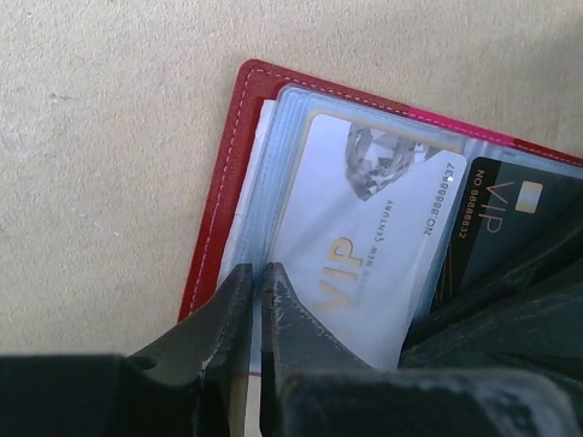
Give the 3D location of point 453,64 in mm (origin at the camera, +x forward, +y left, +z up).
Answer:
(165, -58, 55)

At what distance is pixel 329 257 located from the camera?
15.3 centimetres

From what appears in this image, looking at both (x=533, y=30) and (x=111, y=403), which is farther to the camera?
(x=533, y=30)

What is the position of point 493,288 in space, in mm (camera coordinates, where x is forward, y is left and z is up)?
(159, -68, -23)

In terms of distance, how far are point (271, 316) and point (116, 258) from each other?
0.073 meters

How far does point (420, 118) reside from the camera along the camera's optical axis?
162mm

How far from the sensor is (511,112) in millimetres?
175

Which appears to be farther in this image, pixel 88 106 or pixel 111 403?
pixel 88 106

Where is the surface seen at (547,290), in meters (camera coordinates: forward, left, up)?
(0.139, -0.075, -0.021)

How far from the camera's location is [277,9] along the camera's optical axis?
146 millimetres

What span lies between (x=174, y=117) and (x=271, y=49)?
0.038 metres

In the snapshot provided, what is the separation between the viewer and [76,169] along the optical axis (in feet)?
0.464

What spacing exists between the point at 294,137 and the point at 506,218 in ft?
0.275

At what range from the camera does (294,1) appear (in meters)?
0.147

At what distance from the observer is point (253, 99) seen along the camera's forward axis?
147mm

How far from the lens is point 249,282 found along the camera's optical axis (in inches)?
5.03

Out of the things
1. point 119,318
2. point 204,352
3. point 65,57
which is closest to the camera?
point 204,352

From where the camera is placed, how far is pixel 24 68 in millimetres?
132

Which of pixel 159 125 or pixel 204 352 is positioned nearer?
pixel 204 352

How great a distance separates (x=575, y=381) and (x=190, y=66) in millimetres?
147

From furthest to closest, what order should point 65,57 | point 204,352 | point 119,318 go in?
point 119,318 → point 65,57 → point 204,352

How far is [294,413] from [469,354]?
130 mm

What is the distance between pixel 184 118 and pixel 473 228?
0.348ft
